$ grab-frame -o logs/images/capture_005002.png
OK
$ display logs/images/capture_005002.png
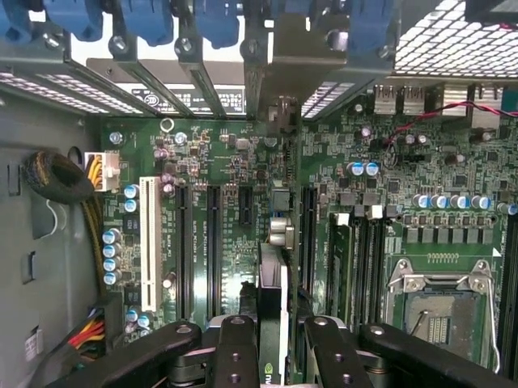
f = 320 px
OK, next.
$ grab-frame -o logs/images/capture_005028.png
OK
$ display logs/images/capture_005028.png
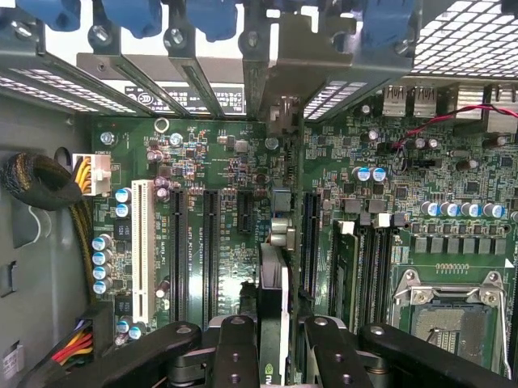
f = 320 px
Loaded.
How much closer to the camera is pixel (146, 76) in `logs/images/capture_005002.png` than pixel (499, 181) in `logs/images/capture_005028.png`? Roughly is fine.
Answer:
84 millimetres
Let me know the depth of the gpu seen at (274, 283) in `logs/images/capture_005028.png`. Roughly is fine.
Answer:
roughly 124 millimetres
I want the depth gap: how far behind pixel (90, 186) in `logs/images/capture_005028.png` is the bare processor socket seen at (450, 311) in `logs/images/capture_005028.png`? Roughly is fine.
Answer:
roughly 35 millimetres
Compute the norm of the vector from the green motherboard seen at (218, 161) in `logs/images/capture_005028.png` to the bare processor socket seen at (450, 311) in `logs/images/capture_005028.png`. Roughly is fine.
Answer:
roughly 179 millimetres
